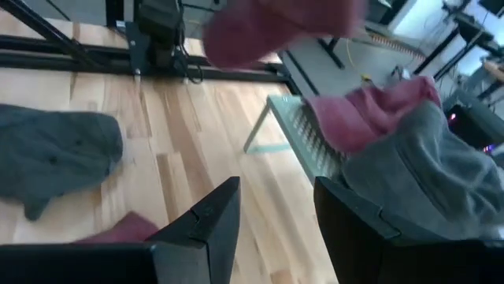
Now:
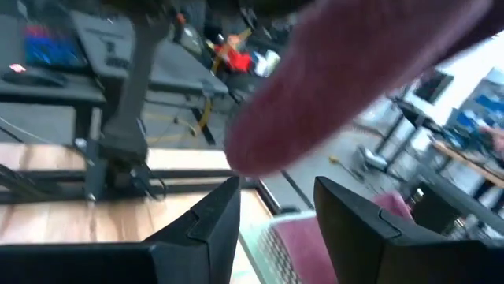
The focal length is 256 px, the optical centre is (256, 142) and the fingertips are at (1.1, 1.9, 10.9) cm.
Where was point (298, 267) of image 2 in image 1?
[327, 133]
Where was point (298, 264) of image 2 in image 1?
[326, 130]
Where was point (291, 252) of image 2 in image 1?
[322, 122]
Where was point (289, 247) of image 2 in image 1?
[319, 115]
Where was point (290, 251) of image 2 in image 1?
[320, 118]
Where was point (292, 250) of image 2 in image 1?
[322, 118]
